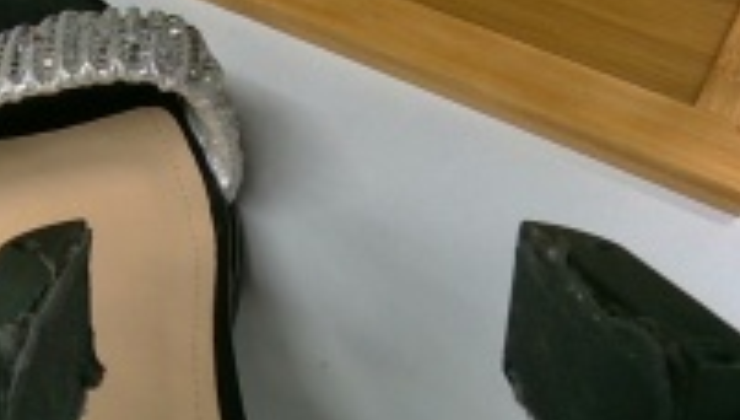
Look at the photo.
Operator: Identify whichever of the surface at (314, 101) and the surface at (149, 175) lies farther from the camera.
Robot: the surface at (314, 101)
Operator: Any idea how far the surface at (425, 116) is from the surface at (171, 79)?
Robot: 78mm
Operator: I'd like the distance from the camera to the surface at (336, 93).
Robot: 230mm
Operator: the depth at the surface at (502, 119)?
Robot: 226mm
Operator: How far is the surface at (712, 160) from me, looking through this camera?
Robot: 214mm
